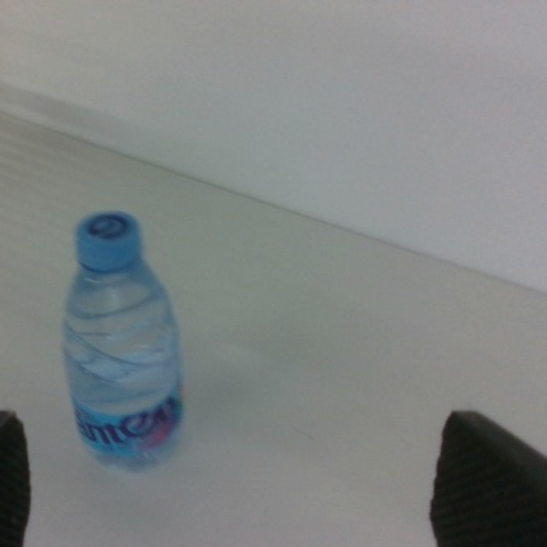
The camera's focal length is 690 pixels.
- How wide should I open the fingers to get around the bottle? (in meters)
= 0.061
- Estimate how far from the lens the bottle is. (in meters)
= 0.345
